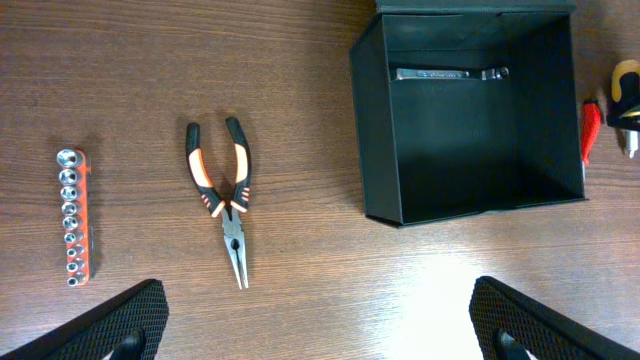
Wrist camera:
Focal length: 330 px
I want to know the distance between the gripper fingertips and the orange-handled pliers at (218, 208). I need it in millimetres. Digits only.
227
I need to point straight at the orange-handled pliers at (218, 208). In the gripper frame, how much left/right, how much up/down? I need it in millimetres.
left 95, down 84
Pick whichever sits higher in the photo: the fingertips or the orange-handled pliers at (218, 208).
the orange-handled pliers at (218, 208)
